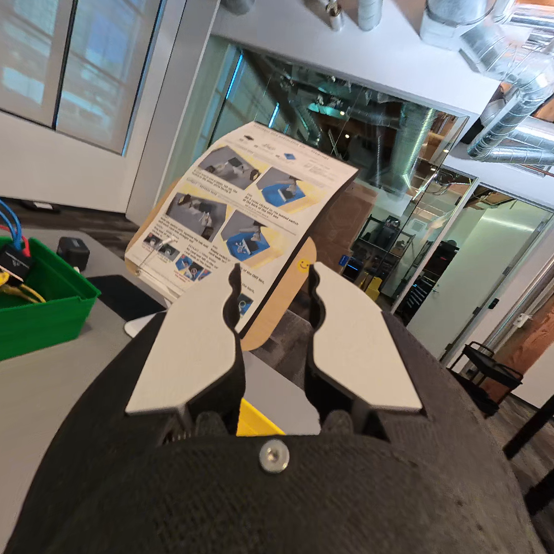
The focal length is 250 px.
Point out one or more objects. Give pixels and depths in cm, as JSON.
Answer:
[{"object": "small black box", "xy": [73, 251], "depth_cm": 60.2}, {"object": "stand", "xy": [266, 326], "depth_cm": 42.8}, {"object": "black mat", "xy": [122, 290], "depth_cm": 64.7}, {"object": "grey table", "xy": [40, 402], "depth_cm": 34.0}, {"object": "bin", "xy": [40, 317], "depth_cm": 36.9}]

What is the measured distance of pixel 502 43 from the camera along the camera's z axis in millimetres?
1862

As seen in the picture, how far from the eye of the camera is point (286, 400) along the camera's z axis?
0.555 meters

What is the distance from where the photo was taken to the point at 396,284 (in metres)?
4.033

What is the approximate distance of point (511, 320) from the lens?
3.642m

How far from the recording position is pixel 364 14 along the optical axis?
220.0 cm

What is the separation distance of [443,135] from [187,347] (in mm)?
4627

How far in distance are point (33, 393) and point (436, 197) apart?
4.319m

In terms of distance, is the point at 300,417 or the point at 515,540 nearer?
the point at 515,540

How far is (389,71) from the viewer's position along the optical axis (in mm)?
2324

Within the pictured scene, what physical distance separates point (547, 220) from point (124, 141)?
17.153 ft

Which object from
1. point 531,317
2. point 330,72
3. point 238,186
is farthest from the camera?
point 330,72

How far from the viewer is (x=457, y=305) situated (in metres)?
3.792

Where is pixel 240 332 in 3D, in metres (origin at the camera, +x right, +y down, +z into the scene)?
(-0.063, 0.094, 0.428)

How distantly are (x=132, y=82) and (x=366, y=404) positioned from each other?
3865 mm

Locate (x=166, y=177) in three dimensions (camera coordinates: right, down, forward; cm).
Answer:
(-150.6, -134.8, 347.3)

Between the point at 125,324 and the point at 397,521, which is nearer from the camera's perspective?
the point at 397,521

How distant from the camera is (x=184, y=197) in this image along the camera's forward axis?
0.508 metres
